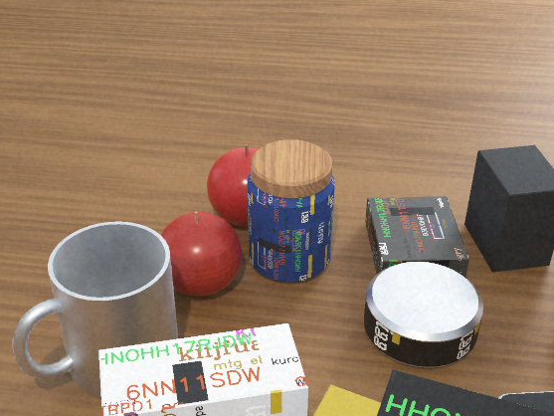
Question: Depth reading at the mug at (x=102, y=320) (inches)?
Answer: It's roughly 20.7 inches from the lens.

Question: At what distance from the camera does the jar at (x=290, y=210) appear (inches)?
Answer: Around 24.5 inches.

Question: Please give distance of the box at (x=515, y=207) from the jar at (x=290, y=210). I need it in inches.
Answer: Around 6.9 inches.

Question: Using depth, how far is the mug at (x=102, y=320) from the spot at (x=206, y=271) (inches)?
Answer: Around 4.6 inches.

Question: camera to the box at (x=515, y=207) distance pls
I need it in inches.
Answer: Looks like 25.5 inches.

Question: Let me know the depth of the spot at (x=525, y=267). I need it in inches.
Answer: Depth: 27.1 inches.

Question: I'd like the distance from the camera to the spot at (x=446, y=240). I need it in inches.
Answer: It's 26.6 inches away.

